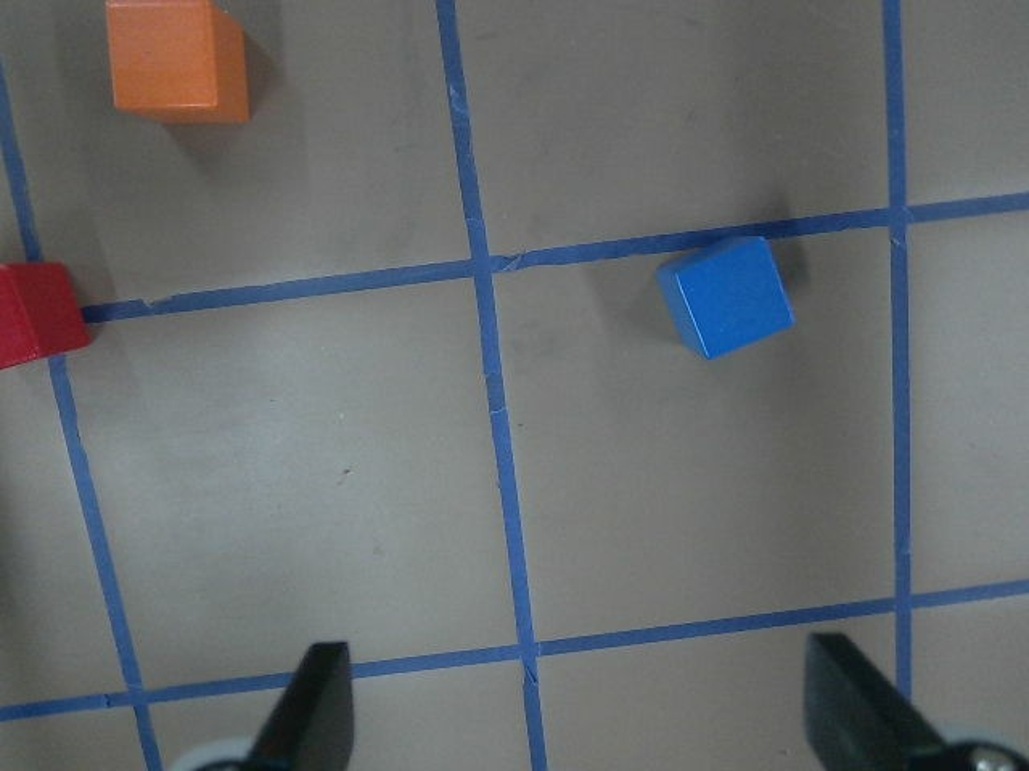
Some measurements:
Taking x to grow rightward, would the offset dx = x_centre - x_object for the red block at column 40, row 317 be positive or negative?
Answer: Positive
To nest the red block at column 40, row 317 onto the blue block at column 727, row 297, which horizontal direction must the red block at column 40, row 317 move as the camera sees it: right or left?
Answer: Right
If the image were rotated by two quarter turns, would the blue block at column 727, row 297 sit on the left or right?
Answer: Left
